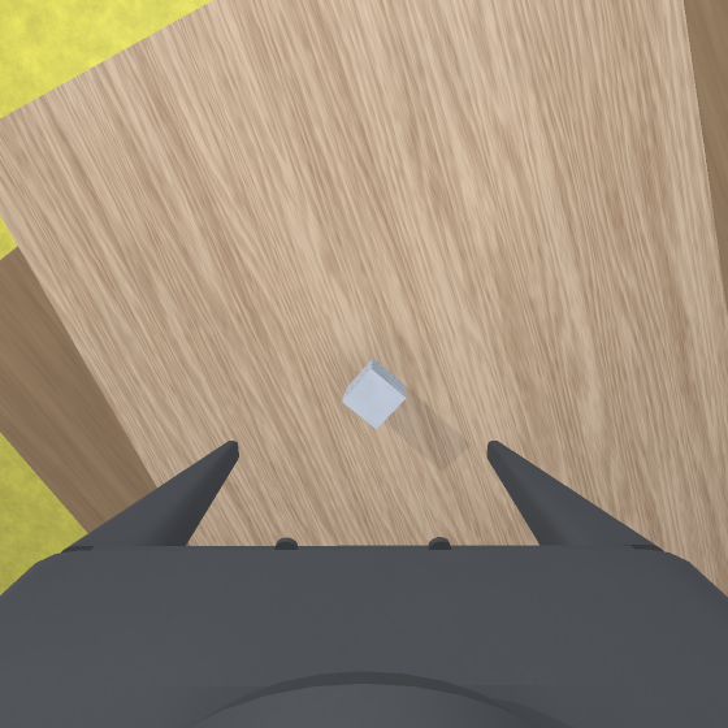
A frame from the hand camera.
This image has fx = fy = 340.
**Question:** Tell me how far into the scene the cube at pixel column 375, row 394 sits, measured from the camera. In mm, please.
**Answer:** approx. 213 mm

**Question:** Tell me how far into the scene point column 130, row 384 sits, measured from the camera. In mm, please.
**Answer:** approx. 254 mm

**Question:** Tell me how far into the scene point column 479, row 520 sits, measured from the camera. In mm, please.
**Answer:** approx. 264 mm

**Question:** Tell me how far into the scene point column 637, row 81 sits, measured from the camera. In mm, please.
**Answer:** approx. 189 mm

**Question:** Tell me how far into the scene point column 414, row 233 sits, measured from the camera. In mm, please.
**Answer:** approx. 216 mm

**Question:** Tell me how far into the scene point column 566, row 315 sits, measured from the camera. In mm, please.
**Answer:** approx. 222 mm

